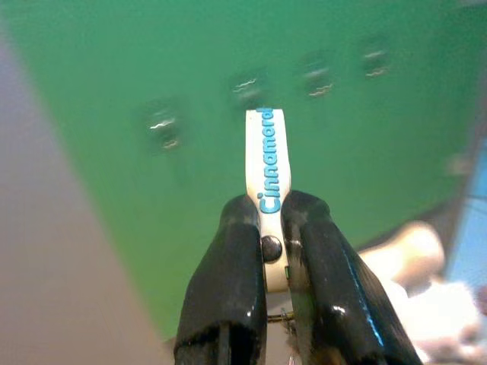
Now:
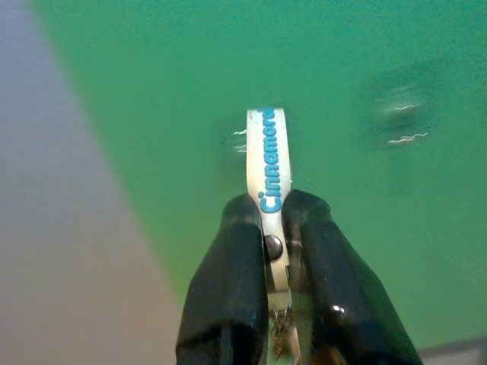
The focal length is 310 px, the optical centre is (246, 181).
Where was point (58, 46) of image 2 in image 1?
[72, 69]
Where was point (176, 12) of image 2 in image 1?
[136, 51]
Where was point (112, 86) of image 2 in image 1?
[101, 91]
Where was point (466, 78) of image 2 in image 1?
[287, 81]
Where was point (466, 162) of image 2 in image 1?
[300, 127]
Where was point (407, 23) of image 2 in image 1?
[252, 55]
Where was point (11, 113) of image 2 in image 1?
[38, 109]
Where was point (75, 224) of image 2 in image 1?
[72, 184]
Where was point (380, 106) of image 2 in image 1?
[248, 97]
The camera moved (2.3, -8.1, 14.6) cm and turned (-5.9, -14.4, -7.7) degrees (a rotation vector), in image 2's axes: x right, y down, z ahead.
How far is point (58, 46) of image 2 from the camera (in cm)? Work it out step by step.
In image 1: (72, 69)
Lens distortion: small
Without the rotation = (72, 69) rotated by (5.9, 14.4, 7.7) degrees = (175, 28)
Disparity in x = 175 − 58 = 117 px
Pixels from centre = 175 − 246 = -71 px
Depth = (focal length × move right − pixels from centre × move ahead) / disparity = (310 × 2.3 − (-71) × 14.6) / 117 = (713 − (-1036.6)) / 117 = 1749.6 / 117 = 15.0 cm
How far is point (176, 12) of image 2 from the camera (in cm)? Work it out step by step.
In image 1: (136, 51)
Lens distortion: small
Without the rotation = (136, 51) rotated by (5.9, 14.4, 7.7) degrees = (235, 11)
Disparity in x = 235 − 176 = 59 px
Pixels from centre = 235 − 246 = -11 px
Depth = (focal length × move right − pixels from centre × move ahead) / disparity = (310 × 2.3 − (-11) × 14.6) / 59 = (713 − (-160.6)) / 59 = 873.6 / 59 = 14.8 cm
